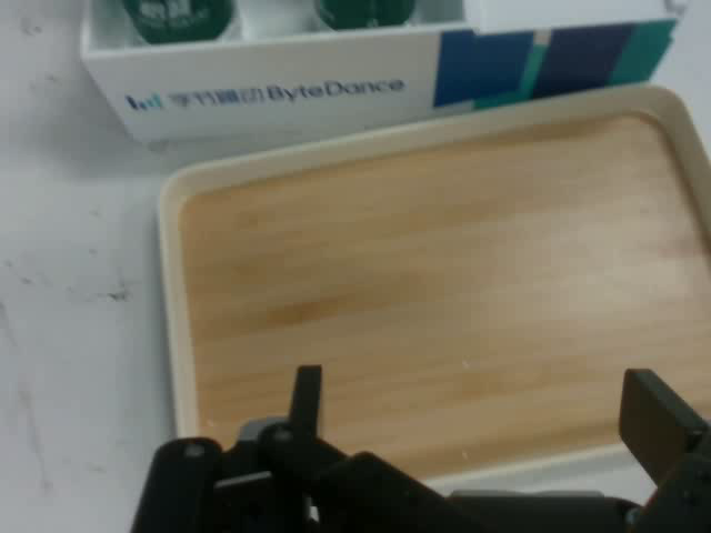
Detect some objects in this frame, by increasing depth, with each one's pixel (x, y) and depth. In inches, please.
white box: [284, 82]; 14.2 in
wooden tray: [478, 290]; 14.3 in

